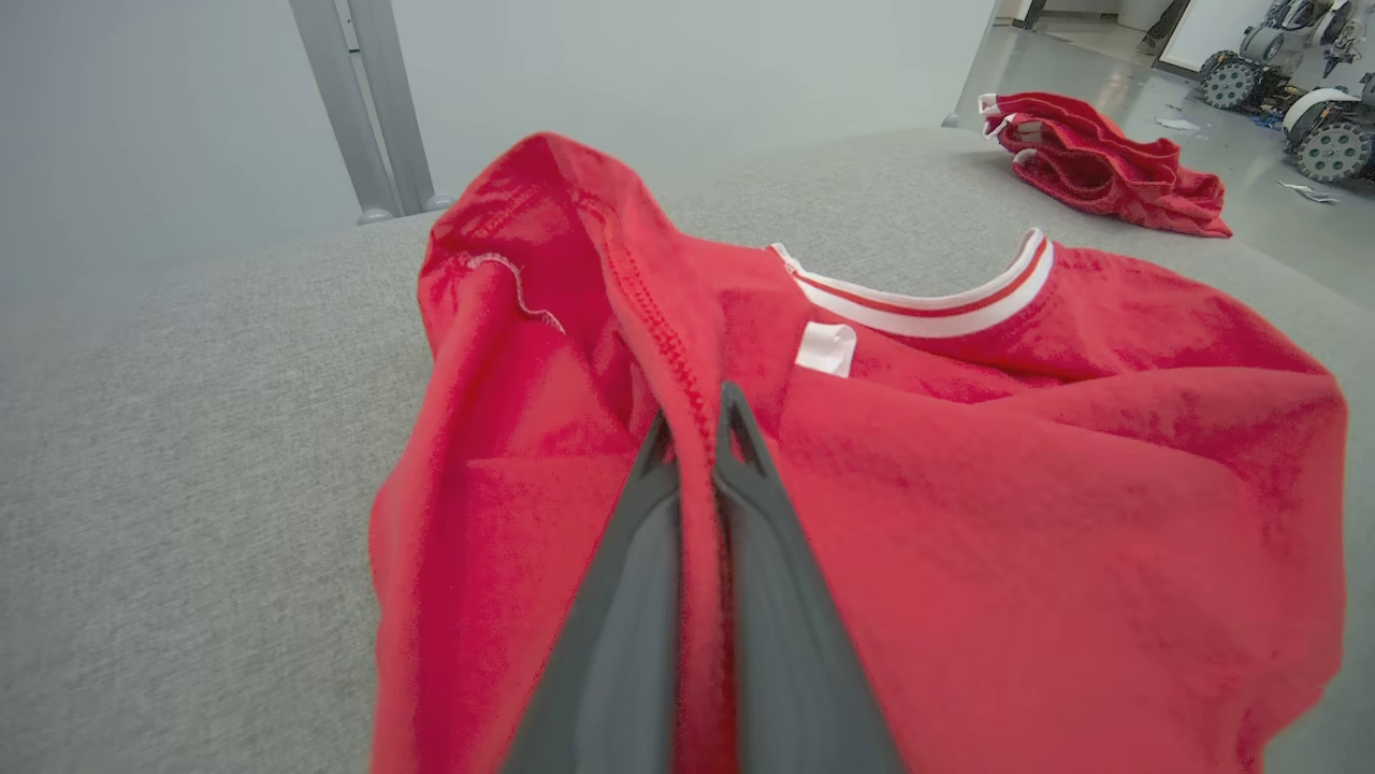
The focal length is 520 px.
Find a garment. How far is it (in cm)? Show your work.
Location: (1114, 175)
Endpoints: (980, 110), (1222, 219)
Span in pixels = sqrt((1222 - 980)^2 + (219 - 110)^2) = 265 px
Physical span: about 19.2 cm
Depth = focal length * physical span / span in pixels = 520 * 19.2 / 265 = 37.7 cm
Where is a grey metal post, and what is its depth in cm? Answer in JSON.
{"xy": [379, 200], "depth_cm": 55.2}
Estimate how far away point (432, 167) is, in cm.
56.4
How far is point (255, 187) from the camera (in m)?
0.479
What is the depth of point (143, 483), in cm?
15.5
